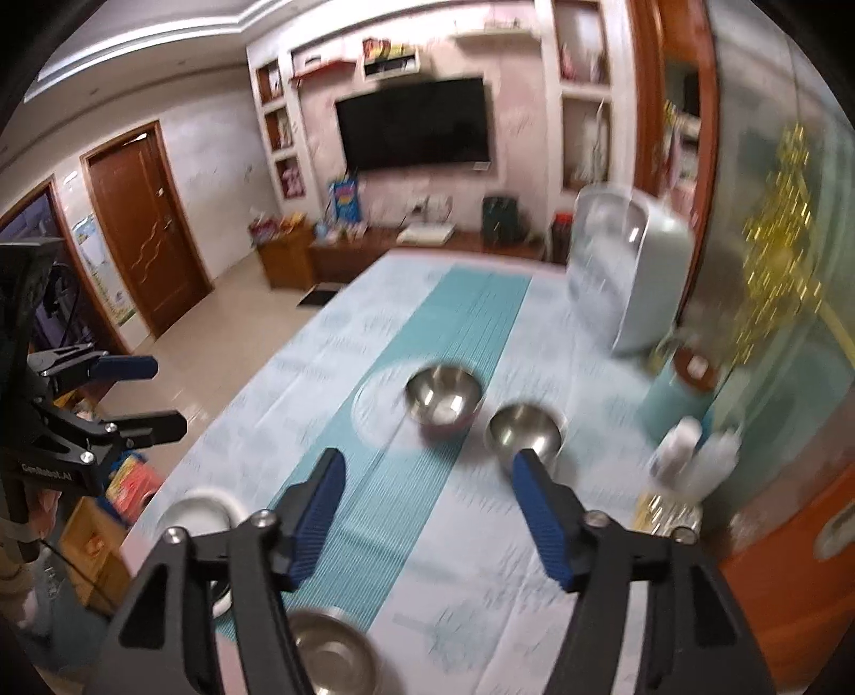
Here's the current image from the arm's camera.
[request] Do you know how wide the smaller round steel bowl at column 443, row 396 is?
[reply] About 4.4 inches
[request] Please report the distance between the lens and the teal canister at column 681, row 392.
[reply] About 14.0 inches
[request] How far from the camera would you say the smaller round steel bowl at column 443, row 396 is?
[reply] About 20.3 inches
[request] how far the teal canister at column 681, row 392 from the smaller round steel bowl at column 443, row 396
[reply] About 14.4 inches
